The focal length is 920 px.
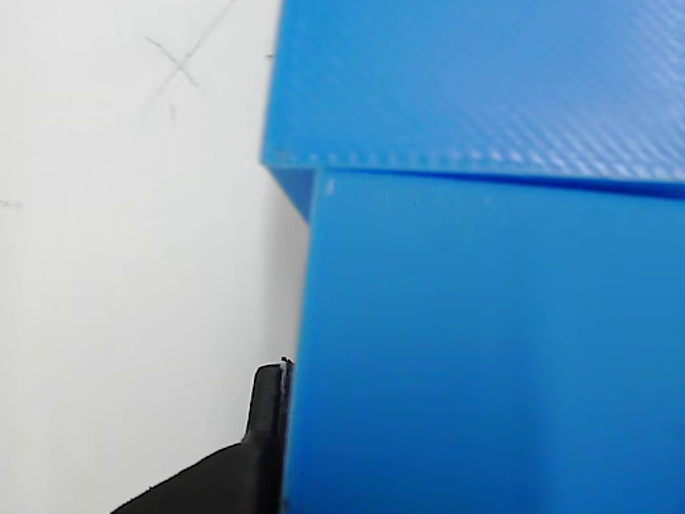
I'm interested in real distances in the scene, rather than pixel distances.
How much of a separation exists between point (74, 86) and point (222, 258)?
4.1 cm

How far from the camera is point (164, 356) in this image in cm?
14.0

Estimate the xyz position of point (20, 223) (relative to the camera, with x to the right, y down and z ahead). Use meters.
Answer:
(-0.055, -0.005, 0.146)

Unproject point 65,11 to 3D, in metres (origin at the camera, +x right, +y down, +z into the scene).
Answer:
(-0.050, -0.044, 0.150)

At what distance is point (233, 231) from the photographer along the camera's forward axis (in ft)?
0.465

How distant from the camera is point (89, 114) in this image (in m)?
0.147

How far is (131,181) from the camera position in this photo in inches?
5.70

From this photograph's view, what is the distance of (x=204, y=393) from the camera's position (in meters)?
0.138

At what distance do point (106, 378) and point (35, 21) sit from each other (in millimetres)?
65

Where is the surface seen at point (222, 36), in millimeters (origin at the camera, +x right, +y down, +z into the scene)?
(-20, -37, 147)

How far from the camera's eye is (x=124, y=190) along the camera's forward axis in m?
0.145

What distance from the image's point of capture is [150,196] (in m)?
0.144

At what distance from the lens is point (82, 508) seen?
0.450 feet

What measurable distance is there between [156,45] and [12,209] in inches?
1.47

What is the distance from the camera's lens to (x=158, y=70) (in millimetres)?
147

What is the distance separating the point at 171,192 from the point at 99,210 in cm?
1.3

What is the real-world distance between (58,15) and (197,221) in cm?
4.8
